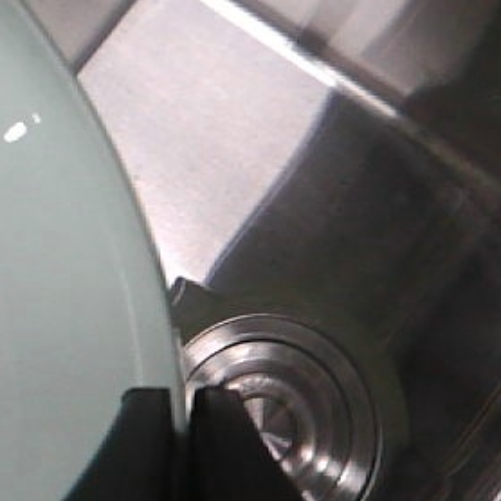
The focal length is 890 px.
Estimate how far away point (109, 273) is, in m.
0.134
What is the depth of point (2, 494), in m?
0.141
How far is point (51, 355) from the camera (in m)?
0.138
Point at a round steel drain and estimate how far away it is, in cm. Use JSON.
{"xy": [303, 393], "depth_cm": 44.0}
